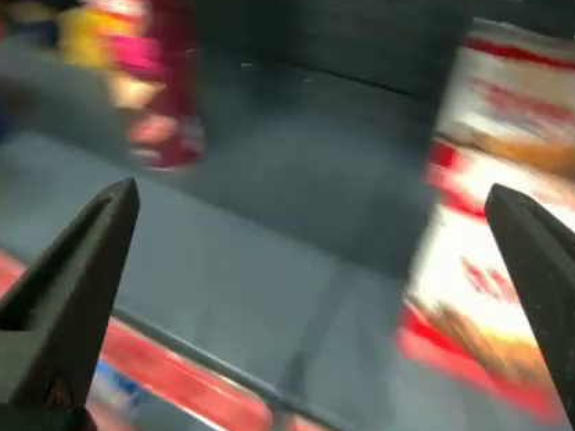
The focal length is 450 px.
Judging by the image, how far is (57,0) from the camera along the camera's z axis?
1.959 feet

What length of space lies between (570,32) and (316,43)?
8.97 inches

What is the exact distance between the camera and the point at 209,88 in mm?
490

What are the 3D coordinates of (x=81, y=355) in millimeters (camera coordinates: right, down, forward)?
(-40, 27, 87)

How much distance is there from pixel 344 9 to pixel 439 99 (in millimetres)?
133

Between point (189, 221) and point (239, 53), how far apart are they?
232mm

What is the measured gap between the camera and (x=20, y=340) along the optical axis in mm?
72

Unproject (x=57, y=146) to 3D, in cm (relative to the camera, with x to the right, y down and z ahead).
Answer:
(-22.7, -6.8, 44.0)

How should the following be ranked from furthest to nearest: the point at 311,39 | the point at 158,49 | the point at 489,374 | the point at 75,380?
the point at 311,39, the point at 158,49, the point at 489,374, the point at 75,380

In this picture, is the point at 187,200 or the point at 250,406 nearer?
the point at 250,406

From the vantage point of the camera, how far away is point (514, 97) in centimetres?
35.4

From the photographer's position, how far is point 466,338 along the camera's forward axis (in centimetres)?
25.9

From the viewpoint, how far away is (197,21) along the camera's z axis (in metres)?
0.50

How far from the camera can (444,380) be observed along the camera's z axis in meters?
0.29

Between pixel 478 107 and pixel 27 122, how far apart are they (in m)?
0.44

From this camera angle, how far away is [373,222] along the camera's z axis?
1.230ft

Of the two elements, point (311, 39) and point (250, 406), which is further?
point (311, 39)

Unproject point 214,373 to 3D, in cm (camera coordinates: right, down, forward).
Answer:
(-4.9, 10.5, 30.0)

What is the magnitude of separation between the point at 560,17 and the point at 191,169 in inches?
13.36

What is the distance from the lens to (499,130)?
0.37 m

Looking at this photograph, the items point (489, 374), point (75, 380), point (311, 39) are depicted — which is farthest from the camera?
point (311, 39)

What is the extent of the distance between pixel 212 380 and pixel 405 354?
129mm
